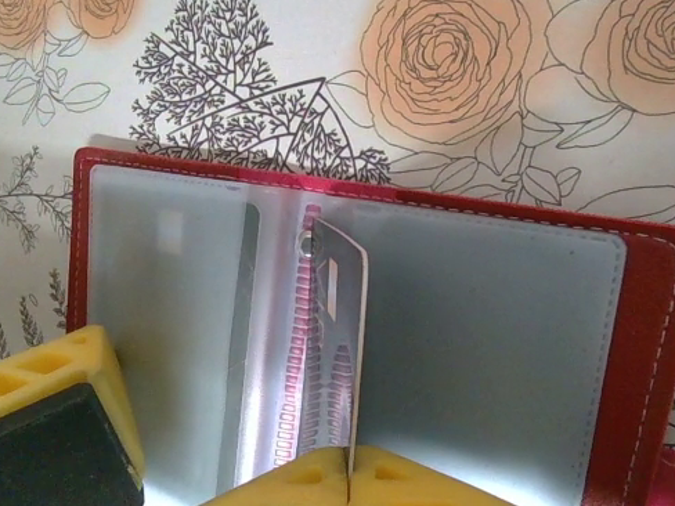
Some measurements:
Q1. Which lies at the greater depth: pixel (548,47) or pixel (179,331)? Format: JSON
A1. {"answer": "pixel (179,331)"}

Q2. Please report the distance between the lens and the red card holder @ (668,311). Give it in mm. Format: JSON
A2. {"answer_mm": 95}

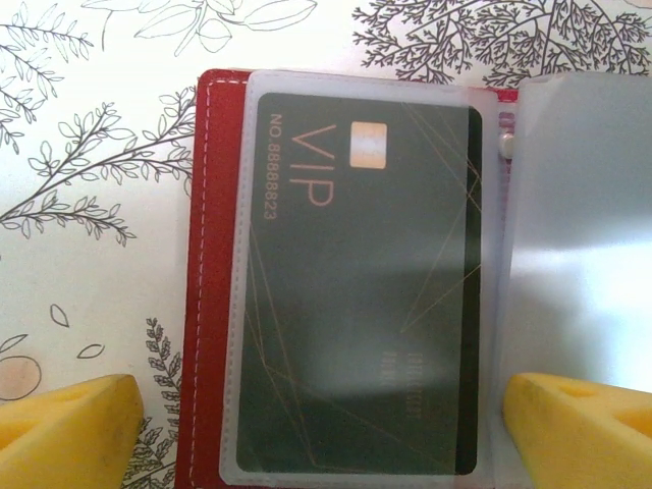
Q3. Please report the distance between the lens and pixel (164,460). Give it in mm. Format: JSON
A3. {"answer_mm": 96}

